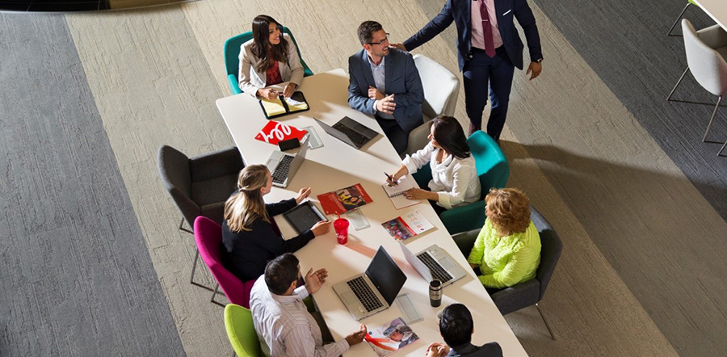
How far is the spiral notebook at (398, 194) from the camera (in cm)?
471.7
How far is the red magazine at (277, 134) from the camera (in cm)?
515.2
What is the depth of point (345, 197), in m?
4.67
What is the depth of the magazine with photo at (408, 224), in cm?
450.4
